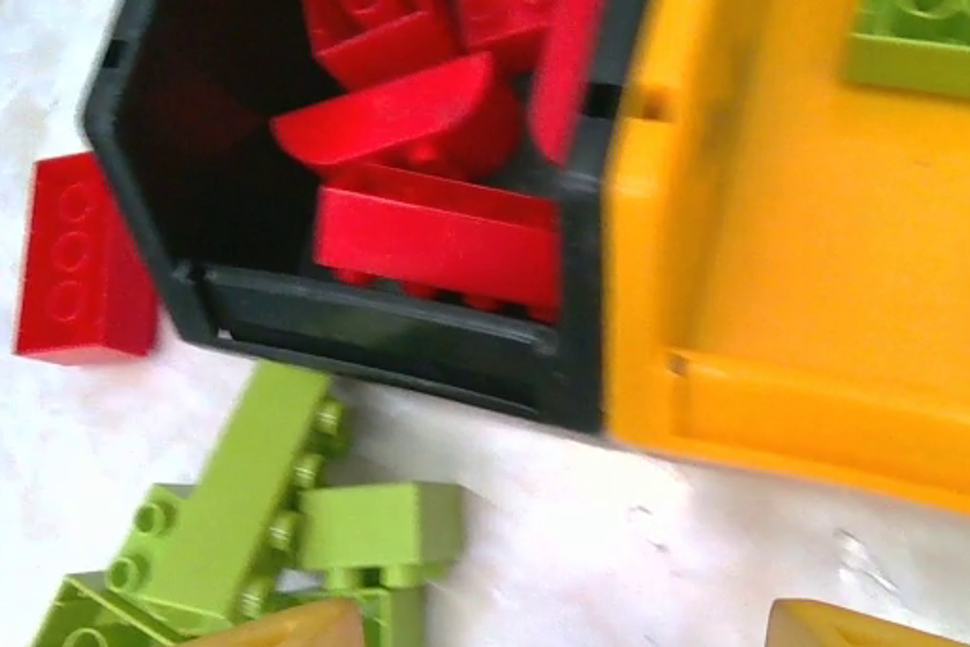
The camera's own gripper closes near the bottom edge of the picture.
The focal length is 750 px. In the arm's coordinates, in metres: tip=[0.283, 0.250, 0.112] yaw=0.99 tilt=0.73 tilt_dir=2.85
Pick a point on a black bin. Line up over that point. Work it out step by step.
Black bin: pixel (393, 340)
Spot straight below the gripper: (660, 586)
Error right in the image ≈ -0.058 m
Error up in the image ≈ 0.059 m
Image right, in the arm's axes = (cos(yaw), sin(yaw)) = (cos(0.99), sin(0.99)) = (0.549, 0.836)
Image up, in the arm's axes = (-sin(yaw), cos(yaw)) = (-0.836, 0.549)
Move = error right · image right + error up · image up = -0.058 · (0.549, 0.836) + 0.059 · (-0.836, 0.549) = (-0.081, -0.016) m
New position = tip + move = (0.283, 0.250) + (-0.081, -0.016) = (0.202, 0.234) m
Distance to move = √((-0.081)² + (-0.016)²) = 0.083 m
Lined up to begin with (within 0.02 m)? 0.083 ≥ 0.02, so no
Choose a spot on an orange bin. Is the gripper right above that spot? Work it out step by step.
Orange bin: pixel (844, 257)
Spot straight below the gripper: (660, 586)
Error right in the image ≈ 0.051 m
Error up in the image ≈ 0.084 m
Image right, in the arm's axes = (cos(yaw), sin(yaw)) = (cos(0.99), sin(0.99)) = (0.549, 0.836)
Image up, in the arm's axes = (-sin(yaw), cos(yaw)) = (-0.836, 0.549)
Move = error right · image right + error up · image up = 0.051 · (0.549, 0.836) + 0.084 · (-0.836, 0.549) = (-0.042, 0.089) m
New position = tip + move = (0.283, 0.250) + (-0.042, 0.089) = (0.241, 0.339) m
Distance to move = √((-0.042)² + 0.089²) = 0.098 m
Lined up (within 0.02 m)? 0.098 ≥ 0.02, so no
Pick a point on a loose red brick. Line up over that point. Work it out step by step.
Loose red brick: pixel (80, 257)
Spot straight below the gripper: (660, 586)
Error right in the image ≈ -0.173 m
Error up in the image ≈ 0.097 m
Image right, in the arm's axes = (cos(yaw), sin(yaw)) = (cos(0.99), sin(0.99)) = (0.549, 0.836)
Image up, in the arm's axes = (-sin(yaw), cos(yaw)) = (-0.836, 0.549)
Move = error right · image right + error up · image up = -0.173 · (0.549, 0.836) + 0.097 · (-0.836, 0.549) = (-0.176, -0.091) m
New position = tip + move = (0.283, 0.250) + (-0.176, -0.091) = (0.107, 0.159) m
Distance to move = √((-0.176)² + (-0.091)²) = 0.198 m
Lined up to begin with (within 0.02 m)? 0.198 ≥ 0.02, so no
